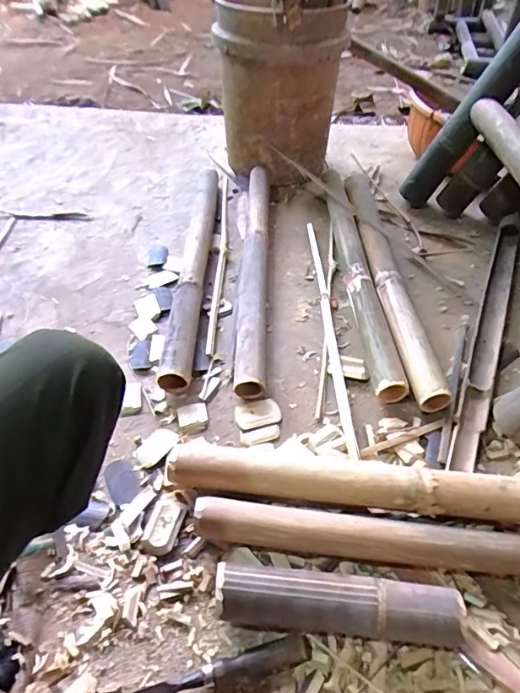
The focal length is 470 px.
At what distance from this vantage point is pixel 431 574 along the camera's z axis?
56.8cm

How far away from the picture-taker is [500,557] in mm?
546

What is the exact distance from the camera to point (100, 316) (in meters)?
0.865

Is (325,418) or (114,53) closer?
(325,418)

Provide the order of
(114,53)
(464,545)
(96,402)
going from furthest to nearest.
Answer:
(114,53), (464,545), (96,402)

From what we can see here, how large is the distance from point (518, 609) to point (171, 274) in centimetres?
74.9

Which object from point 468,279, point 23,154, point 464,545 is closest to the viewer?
point 464,545

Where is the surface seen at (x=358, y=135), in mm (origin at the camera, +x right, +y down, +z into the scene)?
(287, -618, 1379)

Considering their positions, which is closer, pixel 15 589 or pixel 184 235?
pixel 15 589

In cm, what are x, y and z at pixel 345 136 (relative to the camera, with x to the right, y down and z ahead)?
(24.6, -60.2, 135.4)

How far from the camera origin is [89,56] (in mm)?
2020

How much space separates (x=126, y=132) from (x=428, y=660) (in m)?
1.374

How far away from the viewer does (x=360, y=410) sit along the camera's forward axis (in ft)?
2.399

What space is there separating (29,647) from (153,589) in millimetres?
135

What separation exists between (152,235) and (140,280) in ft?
0.511

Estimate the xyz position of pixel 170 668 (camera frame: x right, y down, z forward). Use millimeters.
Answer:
(-96, 348, 510)

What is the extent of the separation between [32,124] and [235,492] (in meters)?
1.233

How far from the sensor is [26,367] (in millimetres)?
379

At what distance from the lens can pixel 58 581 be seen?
1.831 ft

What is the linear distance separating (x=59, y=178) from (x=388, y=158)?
854 mm

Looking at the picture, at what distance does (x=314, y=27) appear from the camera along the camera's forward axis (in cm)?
89.9

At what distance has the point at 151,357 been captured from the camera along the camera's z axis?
2.553ft

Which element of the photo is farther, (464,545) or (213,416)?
(213,416)
